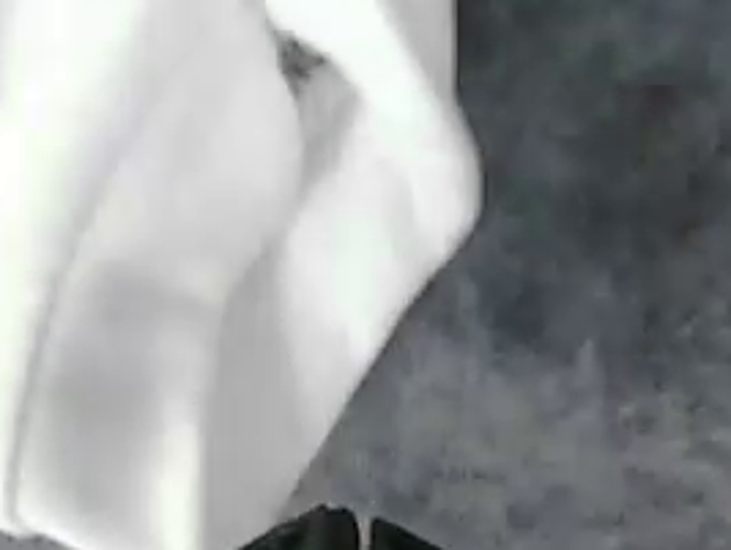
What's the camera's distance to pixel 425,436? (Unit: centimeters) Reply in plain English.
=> Measured from the camera, pixel 425,436 is 14.1 cm away.
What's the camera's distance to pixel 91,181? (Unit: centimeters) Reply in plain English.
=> Measured from the camera, pixel 91,181 is 11.3 cm away.
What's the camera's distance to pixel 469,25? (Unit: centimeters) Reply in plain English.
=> Measured from the camera, pixel 469,25 is 10.7 cm away.
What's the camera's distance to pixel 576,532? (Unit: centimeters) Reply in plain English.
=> Measured from the camera, pixel 576,532 is 14.6 cm away.
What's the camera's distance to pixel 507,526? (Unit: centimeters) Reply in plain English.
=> Measured from the camera, pixel 507,526 is 14.8 cm away.
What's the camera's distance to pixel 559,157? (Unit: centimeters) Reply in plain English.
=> Measured from the camera, pixel 559,157 is 11.4 cm away.
